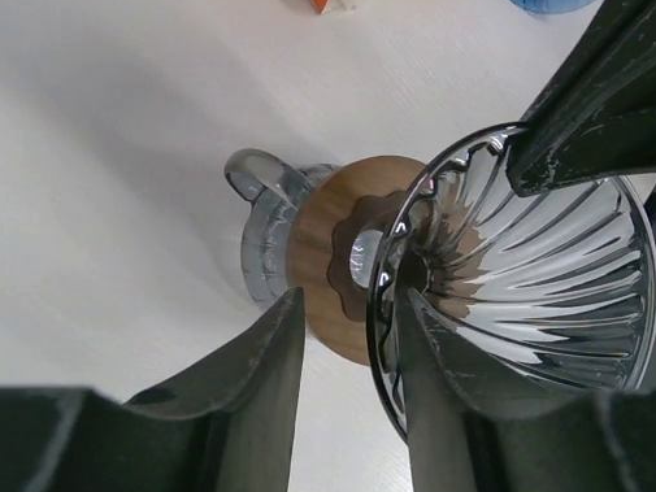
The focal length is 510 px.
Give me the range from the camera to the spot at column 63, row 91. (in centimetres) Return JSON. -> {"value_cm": 28.5}
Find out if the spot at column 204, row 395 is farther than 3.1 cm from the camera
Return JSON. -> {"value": true}
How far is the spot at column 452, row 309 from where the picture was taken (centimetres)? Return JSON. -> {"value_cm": 18.6}
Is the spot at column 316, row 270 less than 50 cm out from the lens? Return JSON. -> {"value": true}
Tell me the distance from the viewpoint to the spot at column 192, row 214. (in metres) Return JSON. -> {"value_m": 0.311}
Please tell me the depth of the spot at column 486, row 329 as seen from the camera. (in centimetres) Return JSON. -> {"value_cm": 18.1}
